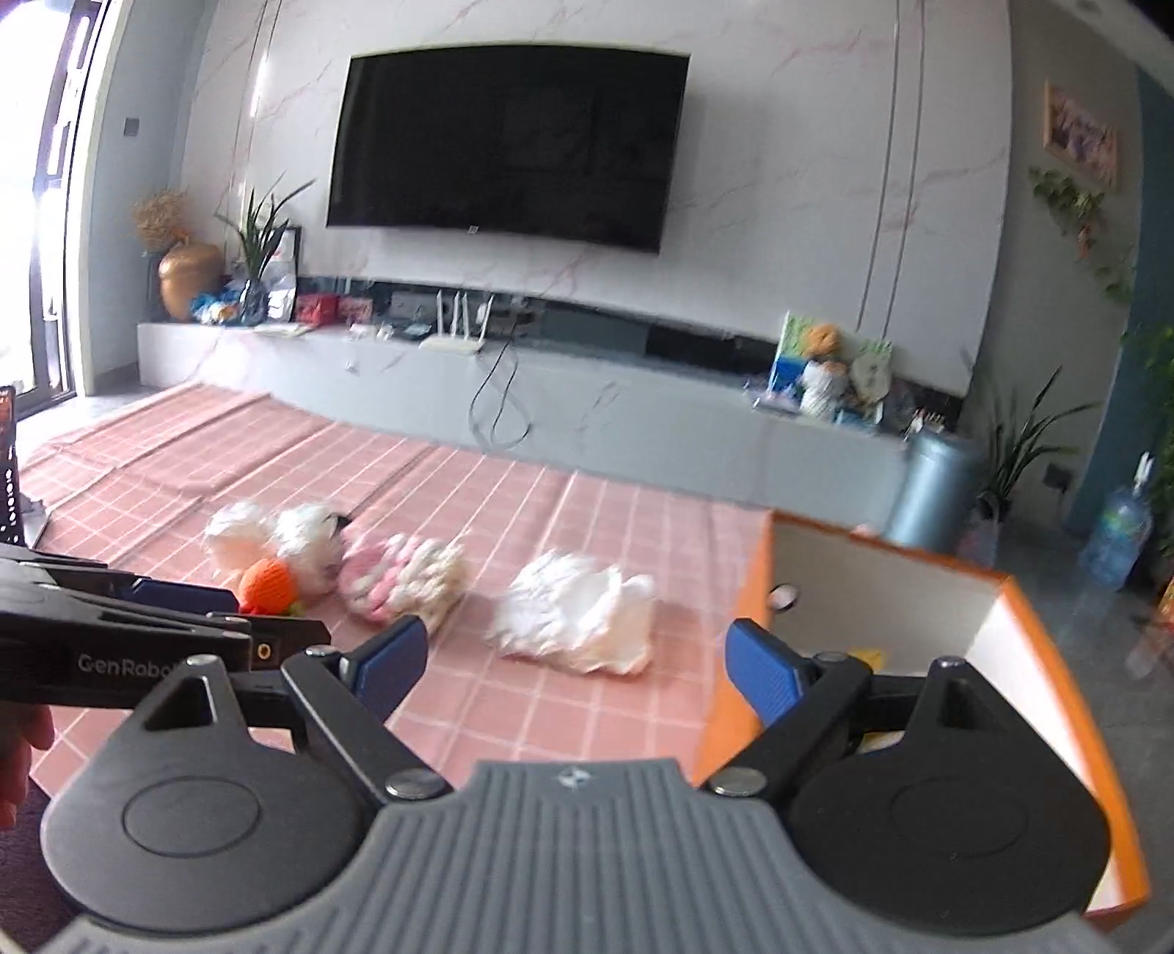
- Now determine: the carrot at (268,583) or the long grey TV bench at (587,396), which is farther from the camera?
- The long grey TV bench.
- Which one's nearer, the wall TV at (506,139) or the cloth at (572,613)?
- The cloth.
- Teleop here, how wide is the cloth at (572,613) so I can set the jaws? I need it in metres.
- Approx. 0.114 metres.
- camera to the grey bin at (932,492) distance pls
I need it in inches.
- Approx. 51.4 inches.
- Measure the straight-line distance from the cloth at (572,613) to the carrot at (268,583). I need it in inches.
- Approx. 8.5 inches.
